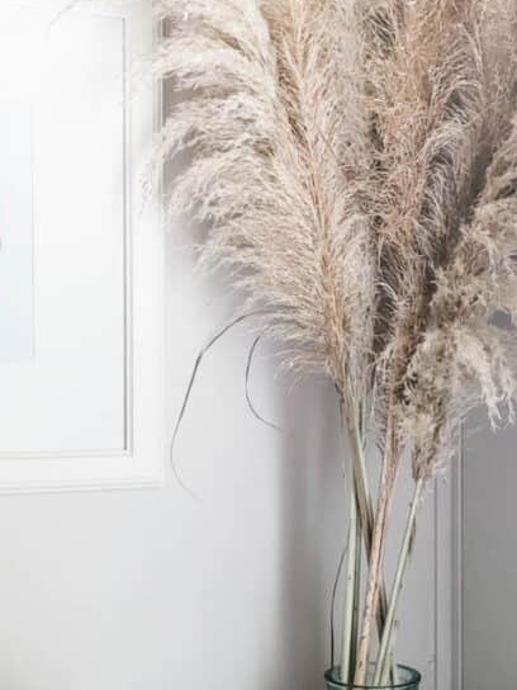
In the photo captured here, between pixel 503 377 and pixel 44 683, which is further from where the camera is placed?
pixel 44 683

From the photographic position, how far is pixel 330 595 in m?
1.34

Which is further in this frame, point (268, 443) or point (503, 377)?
point (268, 443)

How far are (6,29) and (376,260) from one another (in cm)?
51

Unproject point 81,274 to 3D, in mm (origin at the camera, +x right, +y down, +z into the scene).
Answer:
(-213, -85, 1246)

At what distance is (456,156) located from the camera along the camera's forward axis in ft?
3.60

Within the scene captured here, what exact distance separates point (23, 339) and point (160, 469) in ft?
0.76

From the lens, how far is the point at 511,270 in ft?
3.39

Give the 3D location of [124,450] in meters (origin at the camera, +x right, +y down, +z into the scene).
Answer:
(-0.16, 0.13, 1.25)

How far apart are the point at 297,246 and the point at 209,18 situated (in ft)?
0.84

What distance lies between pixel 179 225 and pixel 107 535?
39 cm

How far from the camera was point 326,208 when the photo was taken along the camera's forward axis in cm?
112

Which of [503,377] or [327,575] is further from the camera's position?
[327,575]

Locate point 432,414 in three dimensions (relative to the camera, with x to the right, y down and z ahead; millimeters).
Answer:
(186, 74, 1077)

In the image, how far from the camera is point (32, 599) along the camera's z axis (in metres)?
1.22

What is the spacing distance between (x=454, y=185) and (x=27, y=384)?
0.55 metres

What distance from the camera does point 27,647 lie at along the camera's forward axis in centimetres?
122

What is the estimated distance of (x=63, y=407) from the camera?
1.23m

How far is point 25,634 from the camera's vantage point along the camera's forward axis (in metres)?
1.22

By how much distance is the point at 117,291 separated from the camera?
1.26 metres

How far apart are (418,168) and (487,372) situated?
26 centimetres
